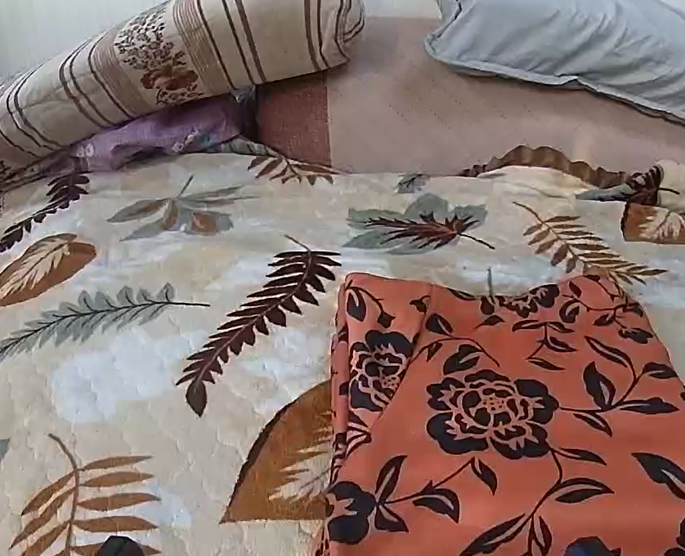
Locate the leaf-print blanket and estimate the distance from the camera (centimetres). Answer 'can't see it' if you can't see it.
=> 91,375, 34.1 cm
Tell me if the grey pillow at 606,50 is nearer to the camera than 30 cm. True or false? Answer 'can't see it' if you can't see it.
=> False
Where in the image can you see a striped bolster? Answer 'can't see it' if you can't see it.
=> 124,74
